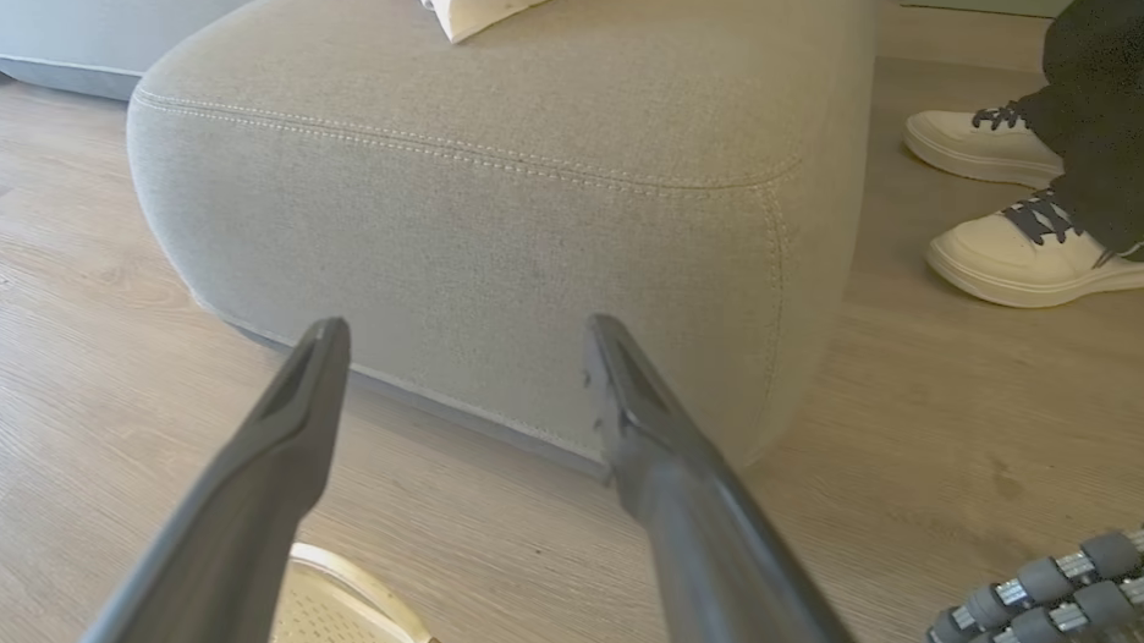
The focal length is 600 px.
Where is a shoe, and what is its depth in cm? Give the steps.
Position in the image: (1018, 257)
Edge pixels: (1041, 191), (1063, 302)
Apparent size = √((1063 - 1041)² + (302 - 191)²) = 113 px
Real size ≈ 12.5 cm
Depth = focal length × real size / apparent size = 600 × 12.5 / 113 = 66.4 cm
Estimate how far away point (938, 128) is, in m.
0.83
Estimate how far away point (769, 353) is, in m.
0.34
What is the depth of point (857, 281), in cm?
70.4
